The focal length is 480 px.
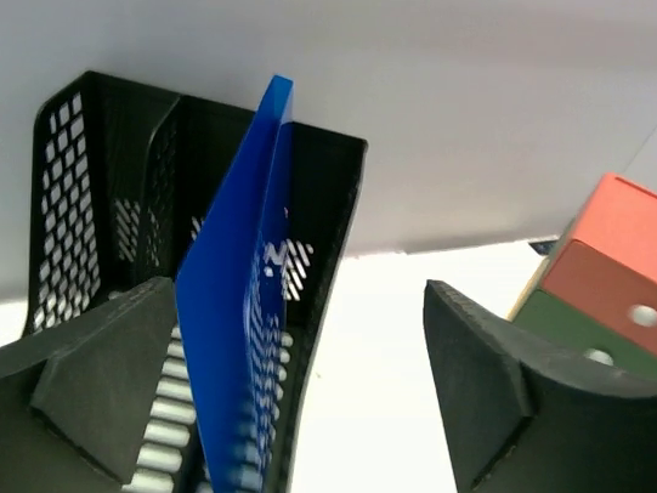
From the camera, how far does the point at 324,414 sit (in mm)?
518

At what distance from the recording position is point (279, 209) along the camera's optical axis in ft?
1.33

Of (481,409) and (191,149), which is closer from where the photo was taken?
(481,409)

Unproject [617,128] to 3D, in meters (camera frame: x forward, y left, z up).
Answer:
(0.767, -0.463, 0.190)

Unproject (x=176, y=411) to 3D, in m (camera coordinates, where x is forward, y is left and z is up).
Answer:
(0.479, 0.153, -0.166)

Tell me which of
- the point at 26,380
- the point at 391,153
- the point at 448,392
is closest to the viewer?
the point at 26,380

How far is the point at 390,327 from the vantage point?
0.64 metres

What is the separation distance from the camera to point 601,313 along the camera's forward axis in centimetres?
49.8

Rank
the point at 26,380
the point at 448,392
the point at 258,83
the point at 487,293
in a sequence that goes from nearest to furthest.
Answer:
1. the point at 26,380
2. the point at 448,392
3. the point at 258,83
4. the point at 487,293

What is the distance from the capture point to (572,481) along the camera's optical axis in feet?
0.22

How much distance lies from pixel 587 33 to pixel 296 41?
0.39 metres

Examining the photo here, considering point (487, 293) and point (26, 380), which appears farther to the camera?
point (487, 293)

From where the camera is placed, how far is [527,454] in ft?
0.26

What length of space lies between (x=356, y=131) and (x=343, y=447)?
0.35 meters

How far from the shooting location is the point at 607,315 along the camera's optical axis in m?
0.50

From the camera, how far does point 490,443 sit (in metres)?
0.09

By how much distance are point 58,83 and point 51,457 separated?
41.5 centimetres

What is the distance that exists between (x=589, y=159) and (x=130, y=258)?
2.385 ft

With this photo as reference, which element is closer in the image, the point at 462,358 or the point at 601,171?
the point at 462,358

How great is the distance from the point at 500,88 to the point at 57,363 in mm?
634

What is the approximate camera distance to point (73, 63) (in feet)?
1.31

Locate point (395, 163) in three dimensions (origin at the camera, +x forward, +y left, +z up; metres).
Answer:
(0.631, -0.088, 0.110)

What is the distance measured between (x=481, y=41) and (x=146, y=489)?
1.905 ft
